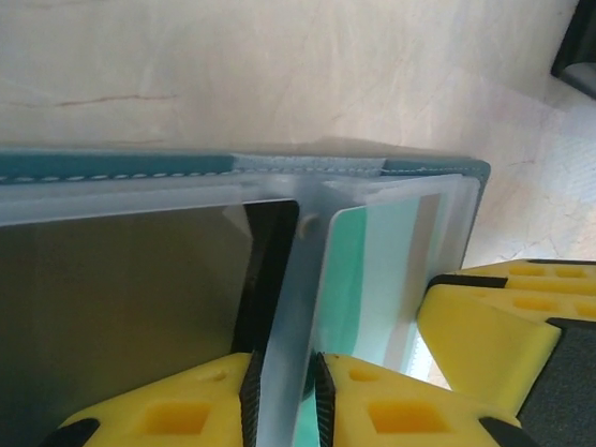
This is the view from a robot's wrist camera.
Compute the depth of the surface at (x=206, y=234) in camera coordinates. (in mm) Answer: 70 millimetres
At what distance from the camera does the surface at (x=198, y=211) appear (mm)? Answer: 67 millimetres
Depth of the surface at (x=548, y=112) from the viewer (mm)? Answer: 166 millimetres
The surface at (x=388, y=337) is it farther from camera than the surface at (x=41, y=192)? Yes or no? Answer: Yes
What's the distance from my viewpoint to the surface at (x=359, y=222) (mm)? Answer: 91 millimetres
